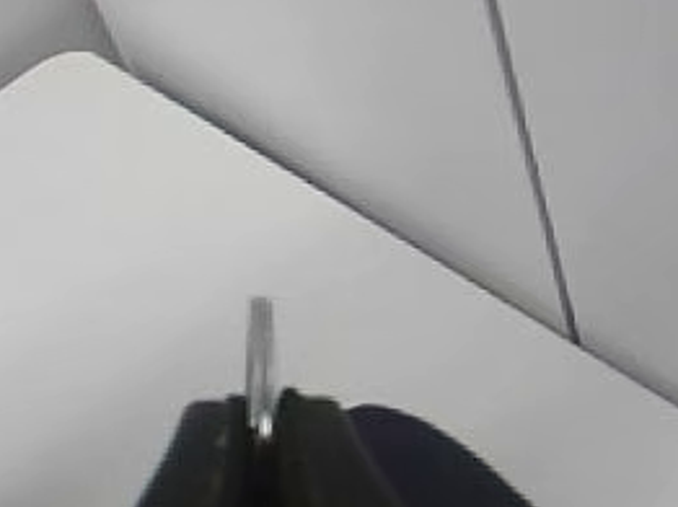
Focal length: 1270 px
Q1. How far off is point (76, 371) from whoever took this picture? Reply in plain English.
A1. About 22.3 in from the camera.

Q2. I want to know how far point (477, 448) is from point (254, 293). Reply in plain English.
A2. I'd say 5.7 in.

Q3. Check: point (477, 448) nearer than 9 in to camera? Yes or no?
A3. no

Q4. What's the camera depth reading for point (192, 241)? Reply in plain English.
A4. Around 24.0 in.

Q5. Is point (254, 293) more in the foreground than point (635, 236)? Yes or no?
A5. no

